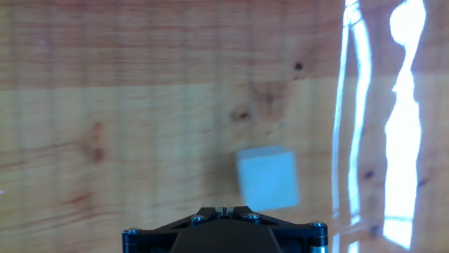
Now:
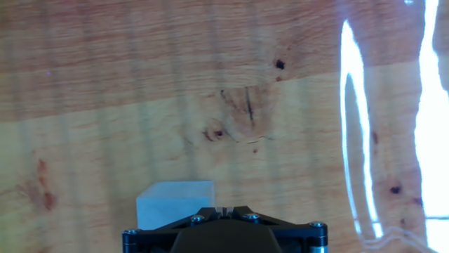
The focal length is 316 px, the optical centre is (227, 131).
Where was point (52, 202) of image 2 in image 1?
[101, 156]
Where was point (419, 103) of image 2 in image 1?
[393, 110]
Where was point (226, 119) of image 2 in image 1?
[250, 105]
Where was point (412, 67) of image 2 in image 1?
[392, 81]
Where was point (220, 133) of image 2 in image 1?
[244, 116]
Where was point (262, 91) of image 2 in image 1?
[282, 86]
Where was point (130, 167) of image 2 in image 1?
[170, 135]
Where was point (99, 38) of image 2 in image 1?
[158, 28]
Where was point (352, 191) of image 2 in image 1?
[339, 170]
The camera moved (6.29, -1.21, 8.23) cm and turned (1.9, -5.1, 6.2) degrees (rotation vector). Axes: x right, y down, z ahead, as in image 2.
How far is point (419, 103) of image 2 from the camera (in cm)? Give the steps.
Same point in image 1: (393, 110)
Lens distortion: small
Without the rotation = (393, 110) rotated by (-1.9, 5.1, -6.2) degrees = (427, 99)
Parallax in x = 427 - 419 = 8 px, too small to triangulate
Depth ≈ 30.9 cm
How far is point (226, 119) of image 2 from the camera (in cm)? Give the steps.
Same point in image 1: (250, 105)
Lens distortion: small
Without the rotation = (250, 105) rotated by (-1.9, 5.1, -6.2) degrees = (276, 111)
Parallax in x = 276 - 226 = 50 px
Pixels from centre = 276 - 227 = 49 px
Depth = (focal length × move right - pixels from centre × move ahead) / parallax = (316 × 6.29 - 49 × 8.23) / 50 = (1987.64 - 403.27) / 50 = 1584.37 / 50 = 31.7 cm
